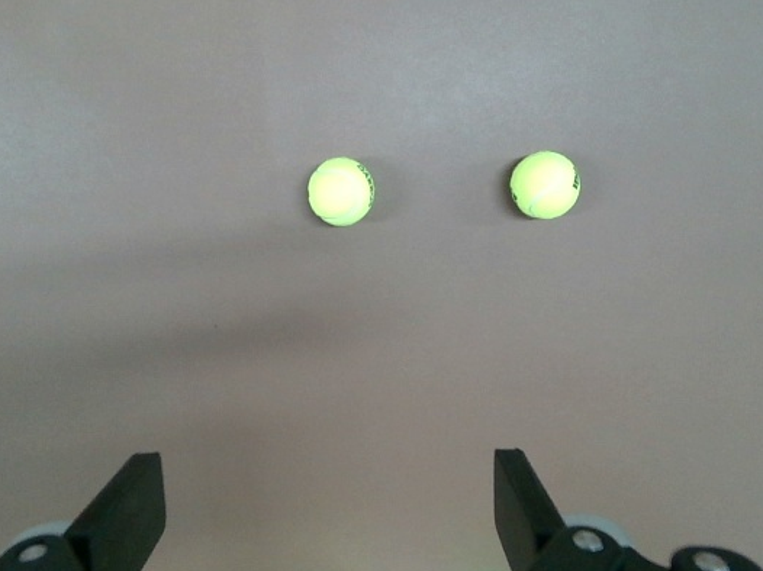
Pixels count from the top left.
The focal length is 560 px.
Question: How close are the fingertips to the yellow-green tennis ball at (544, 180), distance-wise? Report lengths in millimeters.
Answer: 442 mm from the fingertips.

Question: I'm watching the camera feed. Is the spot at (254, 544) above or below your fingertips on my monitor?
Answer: In the shot, the spot at (254, 544) is below the fingertips.

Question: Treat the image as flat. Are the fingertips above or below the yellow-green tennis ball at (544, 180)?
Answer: The fingertips appear below the yellow-green tennis ball at (544, 180) in the image.

